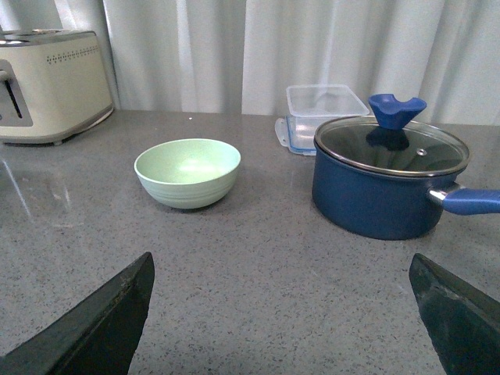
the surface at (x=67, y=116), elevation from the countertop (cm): 4.9
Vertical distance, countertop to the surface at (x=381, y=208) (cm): 4.5
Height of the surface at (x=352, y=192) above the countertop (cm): 5.4
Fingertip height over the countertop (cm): 15.0
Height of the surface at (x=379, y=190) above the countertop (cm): 6.5
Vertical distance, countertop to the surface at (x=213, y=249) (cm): 0.0
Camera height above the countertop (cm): 22.1
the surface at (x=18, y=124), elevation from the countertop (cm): 4.7
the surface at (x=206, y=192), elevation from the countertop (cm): 3.6
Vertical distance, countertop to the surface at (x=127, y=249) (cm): 0.0
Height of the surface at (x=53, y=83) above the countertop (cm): 11.1
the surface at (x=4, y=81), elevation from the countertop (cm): 12.0
